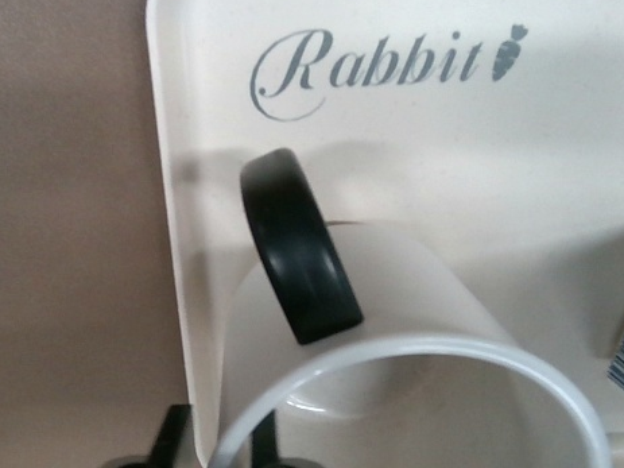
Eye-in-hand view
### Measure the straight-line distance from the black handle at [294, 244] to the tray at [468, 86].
My estimate is 98mm.

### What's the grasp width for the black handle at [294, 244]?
About 15mm, judging by the image.

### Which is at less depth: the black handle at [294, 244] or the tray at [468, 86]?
The closer one is the black handle.

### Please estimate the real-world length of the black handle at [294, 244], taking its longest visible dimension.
About 46mm.

